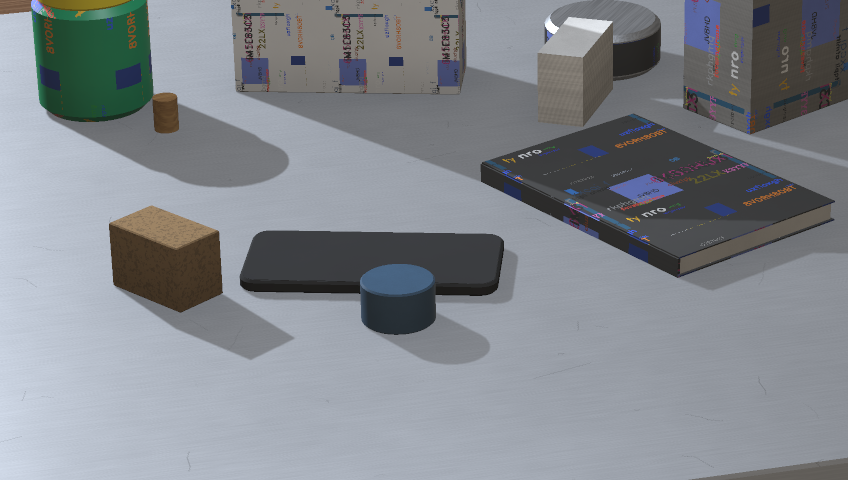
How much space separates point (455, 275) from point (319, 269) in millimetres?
85

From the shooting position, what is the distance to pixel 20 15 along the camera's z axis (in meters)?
2.220

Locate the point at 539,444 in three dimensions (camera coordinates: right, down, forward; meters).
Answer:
(0.064, 0.113, 1.567)

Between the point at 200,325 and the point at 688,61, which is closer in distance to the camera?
the point at 200,325

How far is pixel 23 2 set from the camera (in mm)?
4388

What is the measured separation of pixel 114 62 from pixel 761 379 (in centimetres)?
58.5

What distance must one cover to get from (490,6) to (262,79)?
9.46 inches

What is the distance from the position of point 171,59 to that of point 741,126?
17.35 inches

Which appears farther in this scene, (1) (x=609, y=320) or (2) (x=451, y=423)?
(1) (x=609, y=320)

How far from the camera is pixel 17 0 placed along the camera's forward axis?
14.427 feet

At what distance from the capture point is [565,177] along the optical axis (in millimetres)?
1869

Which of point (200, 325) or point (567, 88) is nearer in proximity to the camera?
point (200, 325)

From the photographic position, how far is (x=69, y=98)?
2003 mm

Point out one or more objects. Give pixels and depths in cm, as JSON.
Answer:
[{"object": "block", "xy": [575, 71], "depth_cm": 196.8}, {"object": "box", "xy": [166, 258], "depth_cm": 172.0}]

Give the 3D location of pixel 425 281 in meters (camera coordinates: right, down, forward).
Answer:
(0.001, 0.025, 1.699)

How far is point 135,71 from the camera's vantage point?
200.9 cm

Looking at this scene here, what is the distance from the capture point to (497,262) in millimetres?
1765

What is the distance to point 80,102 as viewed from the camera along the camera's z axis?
78.82 inches
